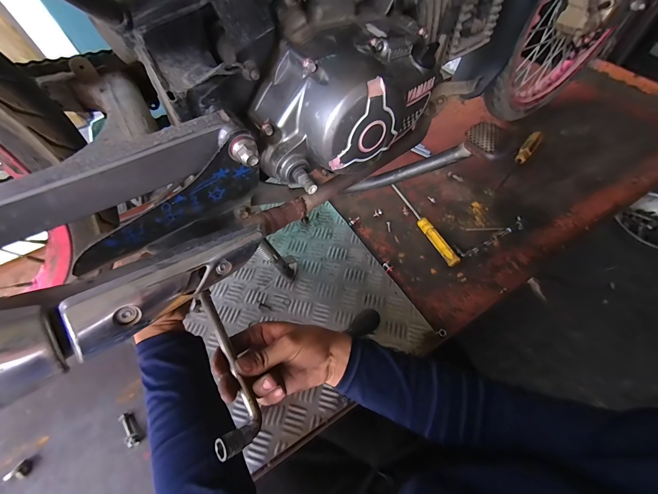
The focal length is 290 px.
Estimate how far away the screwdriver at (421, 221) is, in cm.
61.7
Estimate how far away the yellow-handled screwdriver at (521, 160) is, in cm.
68.8
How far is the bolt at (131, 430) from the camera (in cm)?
42.7
